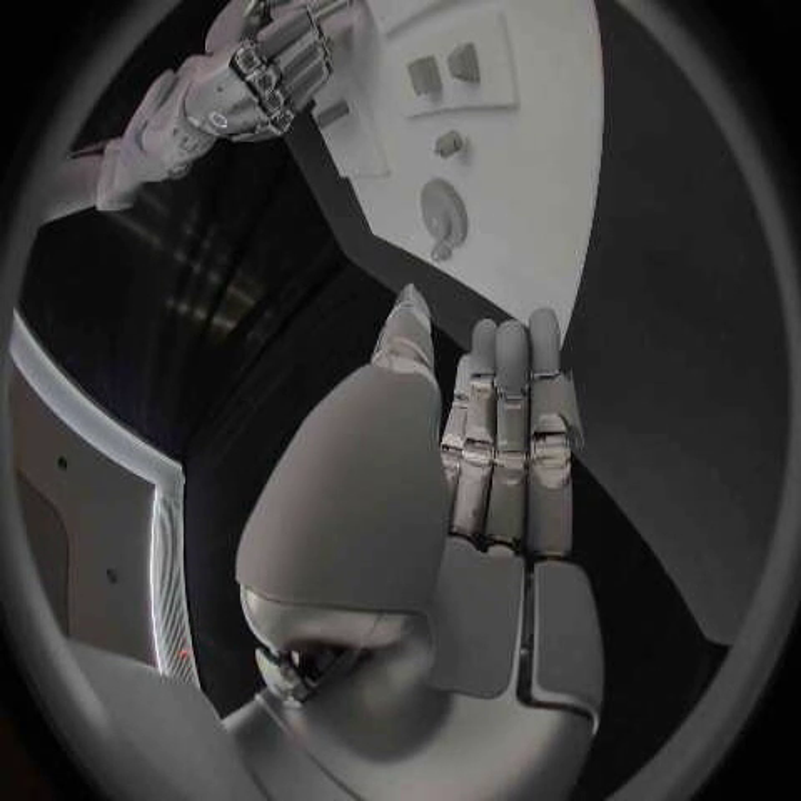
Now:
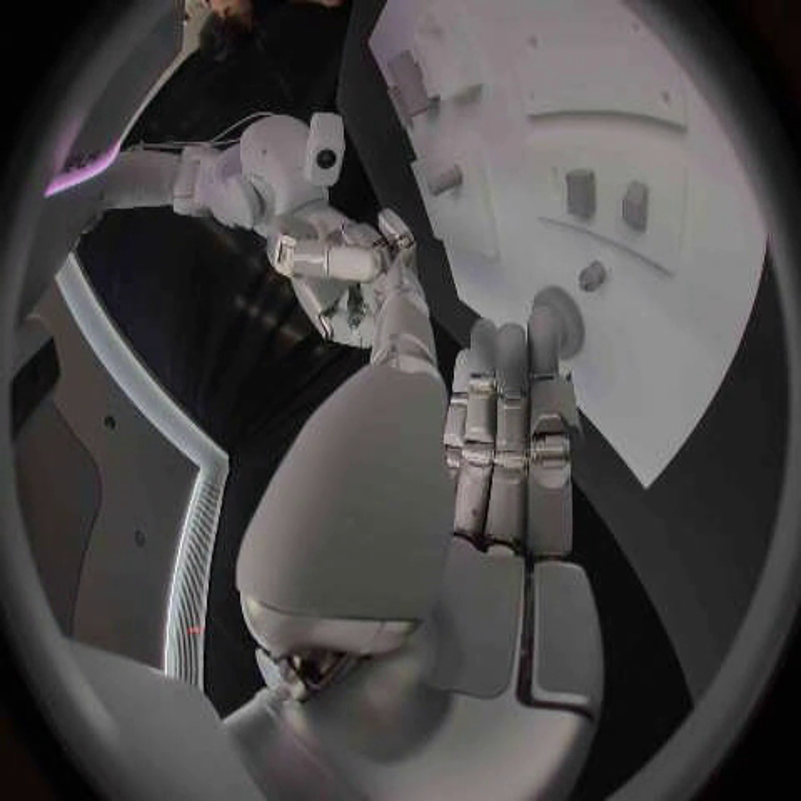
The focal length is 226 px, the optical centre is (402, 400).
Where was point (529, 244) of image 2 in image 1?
[407, 147]
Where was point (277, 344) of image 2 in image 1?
[211, 338]
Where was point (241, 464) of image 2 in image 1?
[195, 470]
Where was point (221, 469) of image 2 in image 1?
[176, 481]
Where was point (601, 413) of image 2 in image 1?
[501, 284]
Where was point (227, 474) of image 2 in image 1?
[184, 484]
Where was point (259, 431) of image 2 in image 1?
[207, 432]
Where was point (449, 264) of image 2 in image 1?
[357, 201]
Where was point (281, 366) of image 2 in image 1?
[218, 357]
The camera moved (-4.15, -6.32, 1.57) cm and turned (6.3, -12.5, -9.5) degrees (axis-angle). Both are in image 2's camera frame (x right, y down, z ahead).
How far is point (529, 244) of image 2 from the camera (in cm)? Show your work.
In image 1: (407, 147)
Lens distortion: too large to triangulate
Estimated depth ≈ 17.1 cm
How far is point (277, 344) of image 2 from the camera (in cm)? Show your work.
In image 1: (211, 338)
Lens distortion: too large to triangulate
Estimated depth ≈ 135.5 cm
